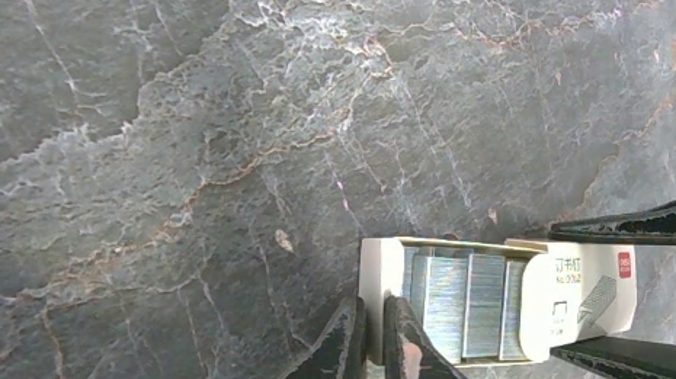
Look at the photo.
[INFO] end effector lateral offset to the white cardboard staple box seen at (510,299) (meters; use signs: + is right): +0.036
[INFO] the white cardboard staple box distance from lens (meters): 0.168
